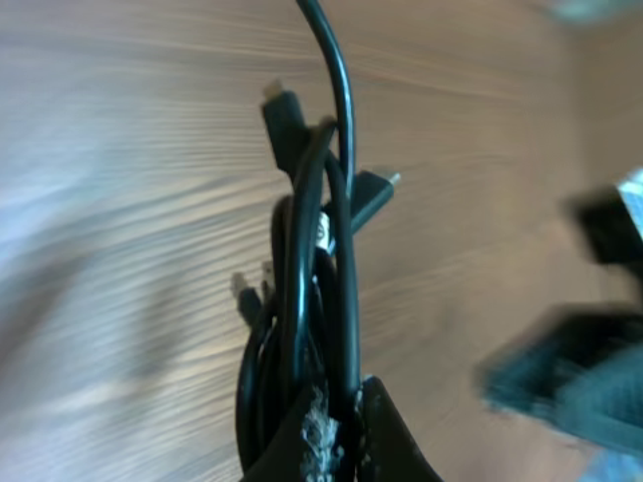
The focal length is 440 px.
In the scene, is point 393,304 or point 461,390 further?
point 461,390

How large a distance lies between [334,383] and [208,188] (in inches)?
10.44

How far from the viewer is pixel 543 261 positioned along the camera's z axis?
66.9 centimetres

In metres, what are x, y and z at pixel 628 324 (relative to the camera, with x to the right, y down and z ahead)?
(0.147, 0.040, 0.197)

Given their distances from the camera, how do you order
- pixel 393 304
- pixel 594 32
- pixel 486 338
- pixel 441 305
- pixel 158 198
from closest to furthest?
pixel 158 198, pixel 393 304, pixel 441 305, pixel 486 338, pixel 594 32

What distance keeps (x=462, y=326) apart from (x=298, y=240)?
46.8cm

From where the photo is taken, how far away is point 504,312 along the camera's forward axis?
0.582 meters

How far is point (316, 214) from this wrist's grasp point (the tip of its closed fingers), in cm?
4.1

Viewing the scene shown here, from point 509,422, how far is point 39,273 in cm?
56.4

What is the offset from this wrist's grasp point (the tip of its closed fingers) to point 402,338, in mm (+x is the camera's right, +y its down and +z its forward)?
(79, 67, 352)

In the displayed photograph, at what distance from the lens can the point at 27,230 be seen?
256mm

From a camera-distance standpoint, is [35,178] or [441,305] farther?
[441,305]

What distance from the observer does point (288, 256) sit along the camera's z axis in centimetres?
9.5

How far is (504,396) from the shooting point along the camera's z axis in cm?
19.4

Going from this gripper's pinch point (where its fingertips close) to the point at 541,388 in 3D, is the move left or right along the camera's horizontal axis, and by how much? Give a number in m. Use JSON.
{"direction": "right", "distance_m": 0.093}

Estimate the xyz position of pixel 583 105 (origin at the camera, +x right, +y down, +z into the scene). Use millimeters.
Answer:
(510, -265, 808)

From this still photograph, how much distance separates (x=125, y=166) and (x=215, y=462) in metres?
0.214

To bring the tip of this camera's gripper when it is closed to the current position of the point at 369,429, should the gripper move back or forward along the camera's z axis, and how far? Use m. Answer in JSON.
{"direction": "back", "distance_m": 0.027}

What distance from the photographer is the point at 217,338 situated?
32.2 cm

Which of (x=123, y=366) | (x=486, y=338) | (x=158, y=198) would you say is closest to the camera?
(x=123, y=366)

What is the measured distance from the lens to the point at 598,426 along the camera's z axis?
0.145 m

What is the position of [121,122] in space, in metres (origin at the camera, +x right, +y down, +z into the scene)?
(-0.130, -0.077, 0.293)

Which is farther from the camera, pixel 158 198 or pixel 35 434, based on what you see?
pixel 158 198

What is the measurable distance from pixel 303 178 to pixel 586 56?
0.920m

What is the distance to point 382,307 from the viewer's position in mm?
432

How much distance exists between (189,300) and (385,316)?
0.659 ft

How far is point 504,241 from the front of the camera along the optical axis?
59.4 cm
